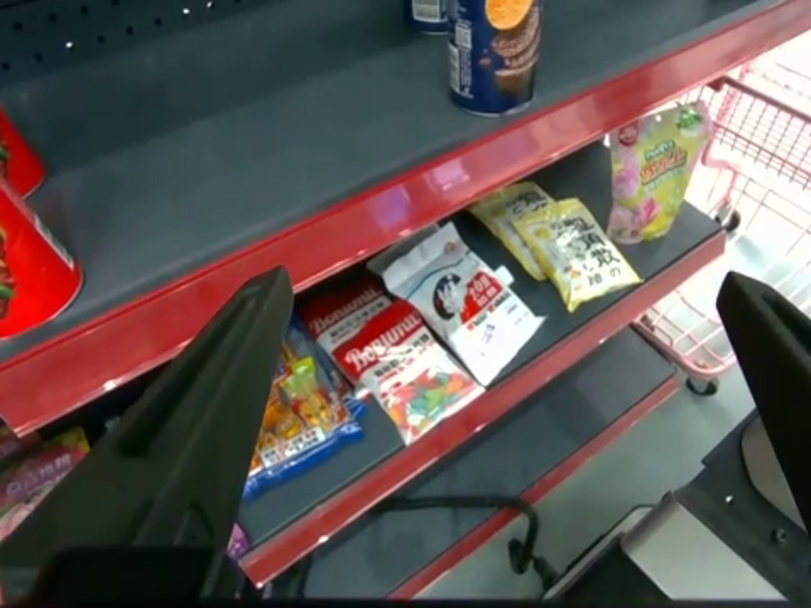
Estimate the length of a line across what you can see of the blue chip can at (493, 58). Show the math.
True size ≈ 6.2 cm
Endpoints: (450, 58), (538, 58)
Apparent size = 538 - 450 = 88 px
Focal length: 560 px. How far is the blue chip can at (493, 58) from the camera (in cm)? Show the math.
Depth = focal length × true size / apparent size = 560 × 6.2 / 88 = 39.5 cm
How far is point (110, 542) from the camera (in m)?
0.07
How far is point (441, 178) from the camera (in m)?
0.39
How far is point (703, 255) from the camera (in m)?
0.92
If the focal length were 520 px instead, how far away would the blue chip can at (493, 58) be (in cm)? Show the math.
Depth = focal length × true size / apparent size = 520 × 6.2 / 88 = 36.6 cm
